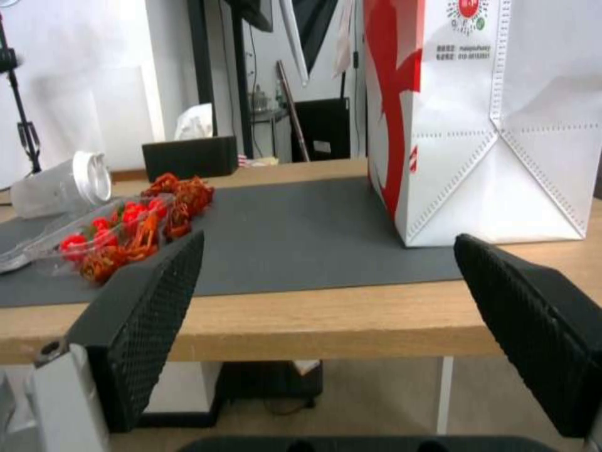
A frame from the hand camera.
**The cup at (59, 187) to the bag at (501, 126), how far?
1: 8.9 centimetres 2: 72.7 centimetres 3: 18.0 centimetres 4: 36.1 centimetres**
2

**what depth is pixel (582, 113) at
1: 30.0 centimetres 2: 16.3 centimetres 3: 55.4 centimetres 4: 102.0 centimetres**
1

**For pixel (95, 321) and the bag at (501, 126), which is farther from the camera?
1: the bag at (501, 126) 2: pixel (95, 321)**
1

**Estimate how far from the lens the cup at (59, 187) is.
1: 58.1 centimetres 2: 149.9 centimetres 3: 93.3 centimetres 4: 240.9 centimetres**
1

**Give the 3D distance separating pixel (236, 416) and pixel (577, 129).
1: 70.5 centimetres 2: 40.1 centimetres 3: 123.9 centimetres 4: 217.9 centimetres**
3

**Depth of pixel (236, 416) from the viewer?
1: 248.7 centimetres 2: 173.5 centimetres 3: 121.1 centimetres 4: 84.5 centimetres**
3

**Figure out whether pixel (454, 338) or pixel (577, 129) is nearer the camera.
1: pixel (454, 338) 2: pixel (577, 129)**
1

